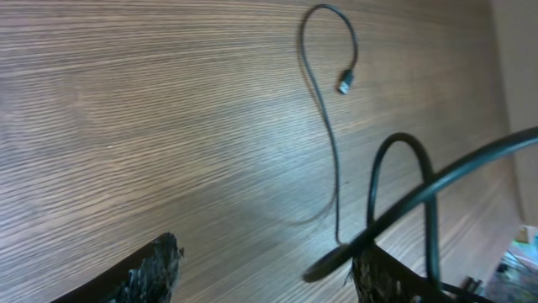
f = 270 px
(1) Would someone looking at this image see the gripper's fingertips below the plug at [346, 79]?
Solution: yes
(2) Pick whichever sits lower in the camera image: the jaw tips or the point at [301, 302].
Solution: the point at [301, 302]
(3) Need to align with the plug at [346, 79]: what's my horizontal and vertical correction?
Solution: right 9.4 centimeters / up 0.6 centimeters
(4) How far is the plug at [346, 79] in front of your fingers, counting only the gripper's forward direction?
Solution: 26.7 centimeters
